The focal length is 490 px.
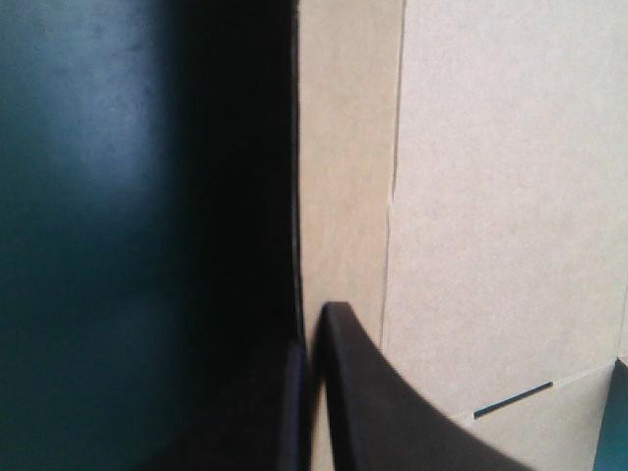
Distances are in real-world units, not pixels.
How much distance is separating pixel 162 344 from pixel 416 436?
0.10 meters

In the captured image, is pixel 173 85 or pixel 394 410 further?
pixel 173 85

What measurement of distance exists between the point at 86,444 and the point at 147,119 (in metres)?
0.10

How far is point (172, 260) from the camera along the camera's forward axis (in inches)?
5.73

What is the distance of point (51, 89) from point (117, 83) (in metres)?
0.02

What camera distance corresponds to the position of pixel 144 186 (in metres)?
0.14

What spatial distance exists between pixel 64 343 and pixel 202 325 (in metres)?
0.04

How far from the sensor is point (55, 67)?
12.1 cm

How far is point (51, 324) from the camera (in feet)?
0.44

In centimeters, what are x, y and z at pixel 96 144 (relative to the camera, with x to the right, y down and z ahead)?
(-5.8, -2.5, 13.0)

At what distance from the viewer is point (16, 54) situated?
0.12 m

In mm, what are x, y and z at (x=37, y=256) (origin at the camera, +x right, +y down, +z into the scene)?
(-72, 5, 129)

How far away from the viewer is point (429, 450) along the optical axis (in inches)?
2.46

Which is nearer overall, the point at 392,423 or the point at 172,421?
the point at 392,423

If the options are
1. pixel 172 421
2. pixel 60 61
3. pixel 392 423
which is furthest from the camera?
pixel 172 421

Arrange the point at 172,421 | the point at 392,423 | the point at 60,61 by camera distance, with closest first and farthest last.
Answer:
the point at 392,423
the point at 60,61
the point at 172,421

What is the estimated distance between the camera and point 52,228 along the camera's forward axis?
12.9 cm

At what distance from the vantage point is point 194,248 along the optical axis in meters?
0.15

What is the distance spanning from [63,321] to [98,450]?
0.04 metres

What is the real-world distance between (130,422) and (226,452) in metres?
0.10

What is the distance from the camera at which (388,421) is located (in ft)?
0.23

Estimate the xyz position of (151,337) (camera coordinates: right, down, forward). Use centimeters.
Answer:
(-4.9, 3.1, 14.8)
